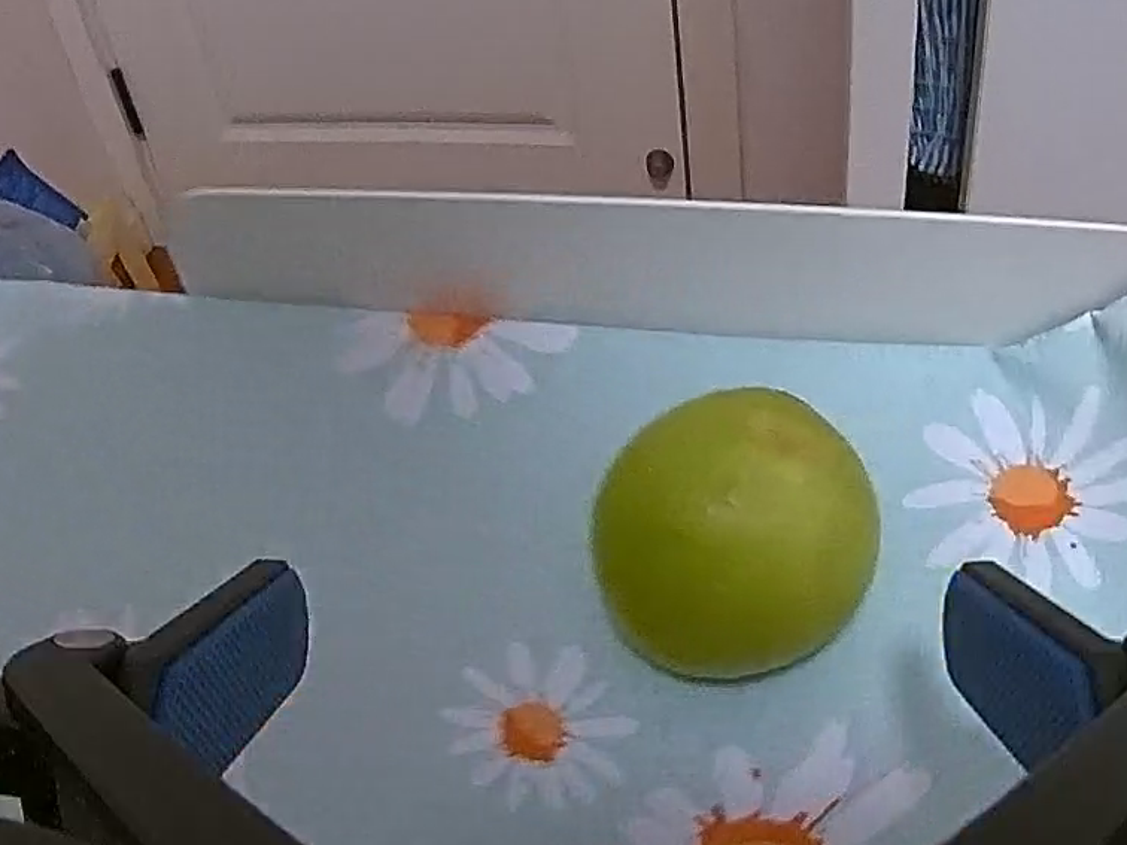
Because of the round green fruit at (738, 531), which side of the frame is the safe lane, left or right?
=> left
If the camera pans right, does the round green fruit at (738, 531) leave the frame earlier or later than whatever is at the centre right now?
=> later
